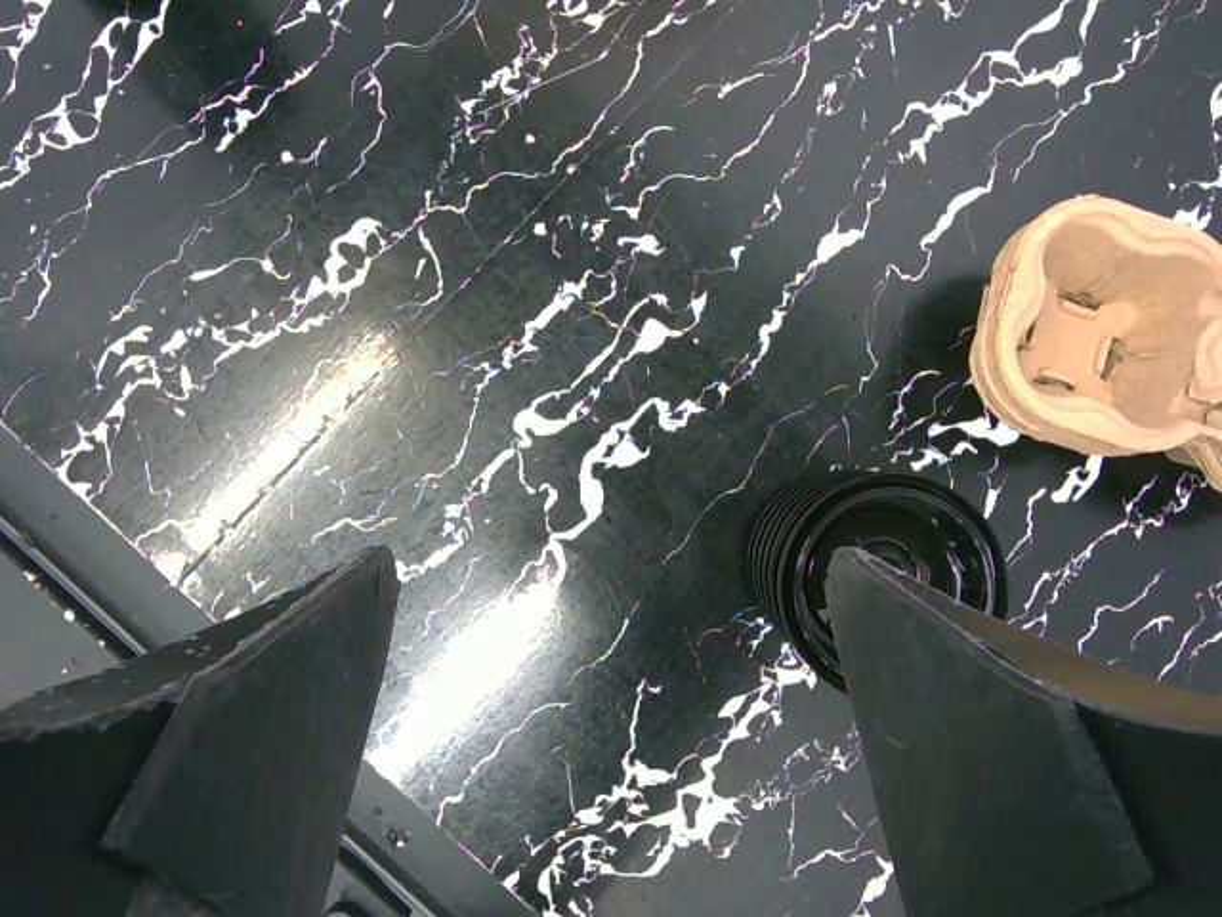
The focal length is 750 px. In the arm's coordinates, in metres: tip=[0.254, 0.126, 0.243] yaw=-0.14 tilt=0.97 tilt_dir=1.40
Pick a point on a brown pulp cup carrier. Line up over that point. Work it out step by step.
Brown pulp cup carrier: at (1096, 348)
Where the gripper would land: (594, 552)
Offset right in the picture ≈ 0.250 m
Offset up in the picture ≈ 0.099 m
Picture right, in the arm's axes = (cos(yaw), sin(yaw)) = (cos(-0.14), sin(-0.14)) = (0.990, -0.140)
Picture up, in the arm's axes = (-sin(yaw), cos(yaw)) = (0.140, 0.990)
Move = offset right × picture right + offset up × picture up = 0.250 × (0.990, -0.140) + 0.099 × (0.140, 0.990) = (0.261, 0.063) m
Target = tip + move = (0.254, 0.126) + (0.261, 0.063) = (0.515, 0.189) m
Distance to move = √(0.261² + 0.063²) = 0.268 m
Lined up before moving (within 0.02 m)? 0.268 ≥ 0.02, so no
